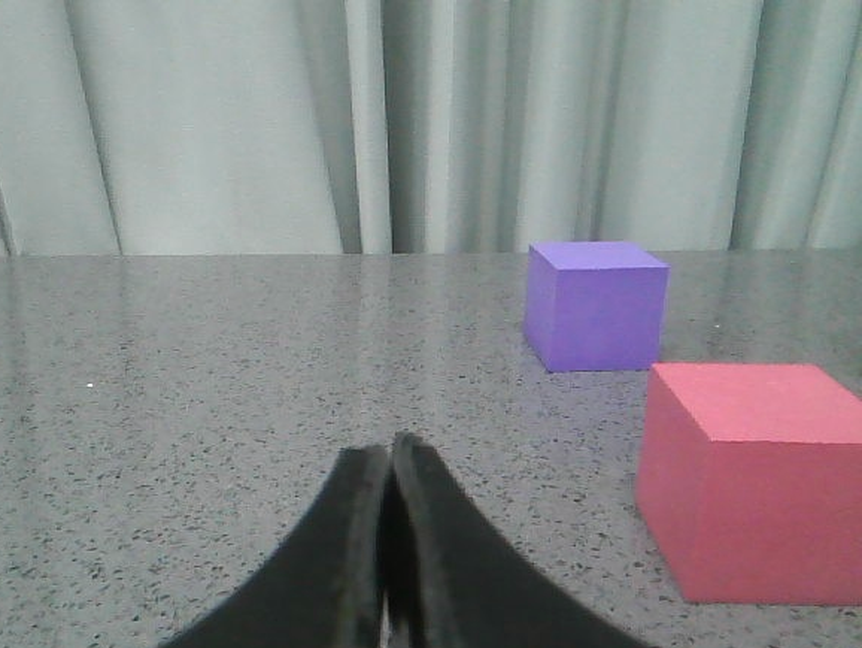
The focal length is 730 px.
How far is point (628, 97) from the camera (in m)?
0.650
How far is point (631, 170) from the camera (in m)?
0.665
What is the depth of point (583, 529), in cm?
27.1
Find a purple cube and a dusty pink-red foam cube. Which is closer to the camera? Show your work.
Purple cube: at (595, 291), depth ≈ 39.2 cm
Dusty pink-red foam cube: at (750, 456), depth ≈ 21.7 cm
Comparison: 21.7 < 39.2
Closer to the camera: dusty pink-red foam cube
